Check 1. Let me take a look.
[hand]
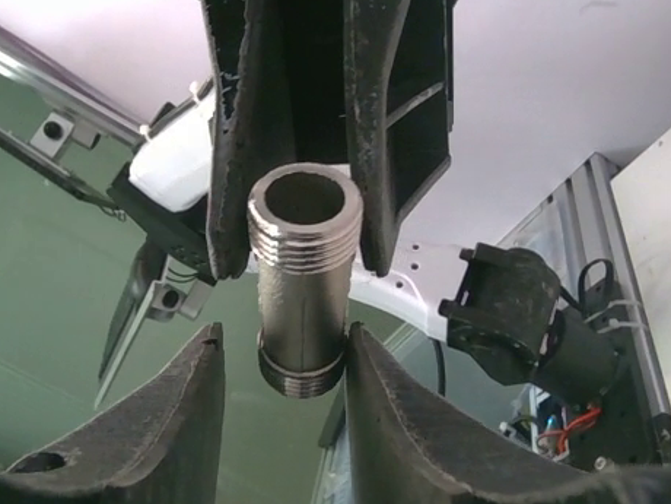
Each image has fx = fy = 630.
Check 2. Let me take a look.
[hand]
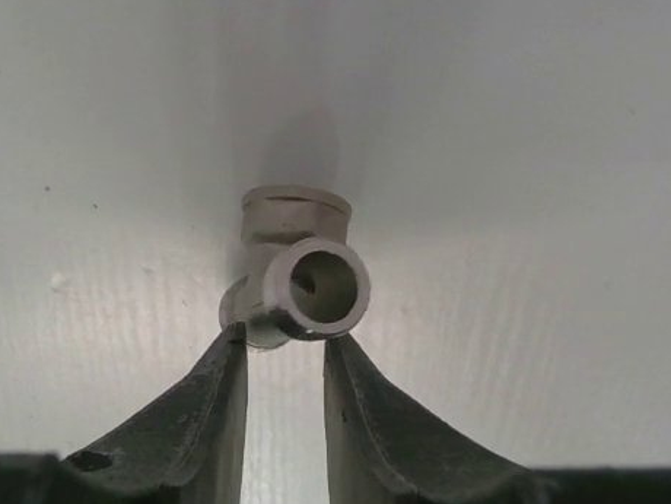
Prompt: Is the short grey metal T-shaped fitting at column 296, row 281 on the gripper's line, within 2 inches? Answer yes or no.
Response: yes

